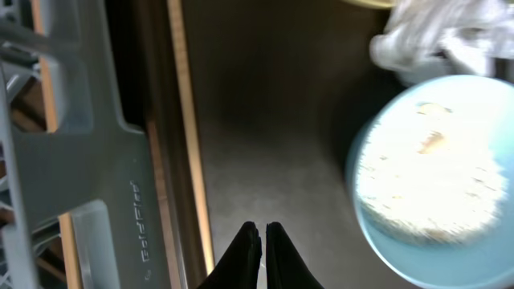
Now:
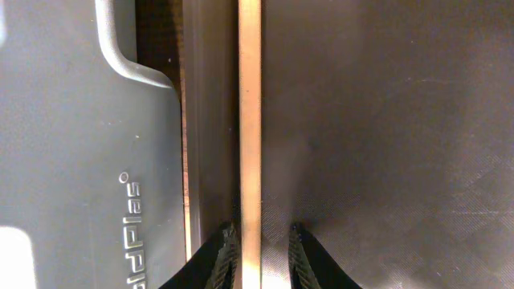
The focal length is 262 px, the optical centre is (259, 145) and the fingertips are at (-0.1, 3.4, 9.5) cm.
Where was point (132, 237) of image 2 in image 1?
[138, 213]
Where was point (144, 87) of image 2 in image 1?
[134, 134]
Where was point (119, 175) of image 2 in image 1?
[130, 180]
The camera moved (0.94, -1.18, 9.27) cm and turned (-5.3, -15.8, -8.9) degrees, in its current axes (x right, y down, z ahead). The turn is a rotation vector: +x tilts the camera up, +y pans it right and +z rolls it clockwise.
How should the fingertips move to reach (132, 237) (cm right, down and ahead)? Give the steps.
Same point in image 1: (138, 213)
Lens distortion: small
Corrected for the turn = (138, 213) rotated by (5.3, 15.8, 8.9) degrees = (212, 171)
Parallax in x = 212 − 132 = 80 px
Pixels from centre = 212 − 259 = -47 px
Depth = (focal length × move right − pixels from centre × move ahead) / parallax = (262 × 0.94 − (-47) × 9.27) / 80 = (246.28 − (-435.69)) / 80 = 681.97 / 80 = 8.5 cm
Right of the camera = (x − centre x) × depth / focal length = (132 − 259) × 8.5 / 262 = -4.1 cm
Down from the camera = (y − centre y) × depth / focal length = (237 − 145) × 8.5 / 262 = 3.0 cm
From the fingertips = (right, down, depth) − fingertips = (-4.1, 3.0, 8.5) − (-0.1, 3.4, 9.5) = (-4.0, -0.4, -1.0) cm
Is that point where the fingertips would close? maybe
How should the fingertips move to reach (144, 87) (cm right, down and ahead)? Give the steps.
Same point in image 1: (134, 134)
Lens distortion: small
Corrected for the turn = (134, 134) rotated by (5.3, 15.8, 8.9) degrees = (218, 99)
Parallax in x = 218 − 144 = 74 px
Pixels from centre = 218 − 259 = -41 px
Depth = (focal length × move right − pixels from centre × move ahead) / parallax = (262 × 0.94 − (-41) × 9.27) / 74 = (246.28 − (-380.07)) / 74 = 626.35 / 74 = 8.5 cm
Right of the camera = (x − centre x) × depth / focal length = (144 − 259) × 8.5 / 262 = -3.7 cm
Down from the camera = (y − centre y) × depth / focal length = (87 − 145) × 8.5 / 262 = -1.9 cm
From the fingertips = (right, down, depth) − fingertips = (-3.7, -1.9, 8.5) − (-0.1, 3.4, 9.5) = (-3.6, -5.3, -1.0) cm
Is that point where the fingertips would close? no
